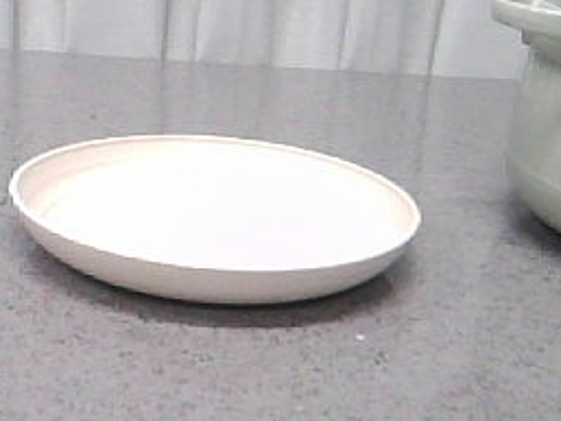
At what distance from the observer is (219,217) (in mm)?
555

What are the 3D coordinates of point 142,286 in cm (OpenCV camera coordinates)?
(-5.7, 3.2, 44.6)

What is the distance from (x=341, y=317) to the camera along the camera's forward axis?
466 millimetres

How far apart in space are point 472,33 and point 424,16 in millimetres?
46

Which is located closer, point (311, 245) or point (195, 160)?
point (311, 245)

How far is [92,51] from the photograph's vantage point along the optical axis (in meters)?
0.953

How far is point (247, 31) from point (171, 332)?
1.872 feet

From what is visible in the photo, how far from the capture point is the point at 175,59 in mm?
976

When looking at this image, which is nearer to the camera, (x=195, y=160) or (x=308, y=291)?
(x=308, y=291)

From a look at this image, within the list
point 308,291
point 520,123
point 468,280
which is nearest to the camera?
point 308,291

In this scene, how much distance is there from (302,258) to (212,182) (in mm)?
106

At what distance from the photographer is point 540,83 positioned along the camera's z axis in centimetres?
56.8

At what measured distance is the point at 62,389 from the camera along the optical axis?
382 mm

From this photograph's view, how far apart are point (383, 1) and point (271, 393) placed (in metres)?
0.635

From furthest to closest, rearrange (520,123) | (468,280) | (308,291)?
(520,123)
(468,280)
(308,291)

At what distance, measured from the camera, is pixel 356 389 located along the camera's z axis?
40.5cm

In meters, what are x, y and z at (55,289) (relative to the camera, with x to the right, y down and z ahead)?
(-0.098, 0.034, 0.464)

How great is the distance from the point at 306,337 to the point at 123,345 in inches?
3.01

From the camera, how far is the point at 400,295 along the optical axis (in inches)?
19.58

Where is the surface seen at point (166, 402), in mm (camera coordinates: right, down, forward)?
(-41, 69, 381)

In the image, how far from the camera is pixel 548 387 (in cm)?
42.4

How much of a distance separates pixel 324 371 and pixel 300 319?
4.6cm
